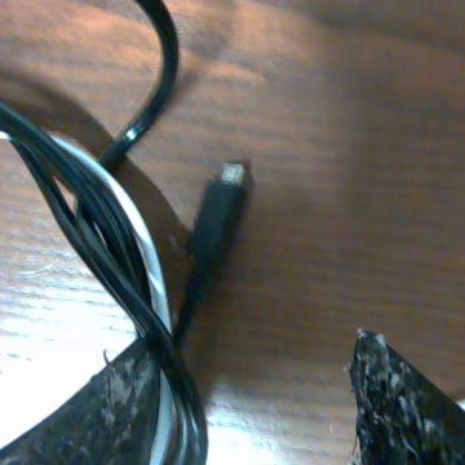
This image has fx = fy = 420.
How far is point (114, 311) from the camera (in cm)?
11.9
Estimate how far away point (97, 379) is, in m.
0.08
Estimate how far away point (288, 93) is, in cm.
12.4
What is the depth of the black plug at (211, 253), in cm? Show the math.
True size ~ 1.1 cm
Endpoints: (188, 246), (225, 258)
Size in the image = sqrt((225 - 188)**2 + (258 - 246)**2) = 39 px
Depth = focal length * true size / size in the image = 420 * 1.1 / 39 = 11.8 cm
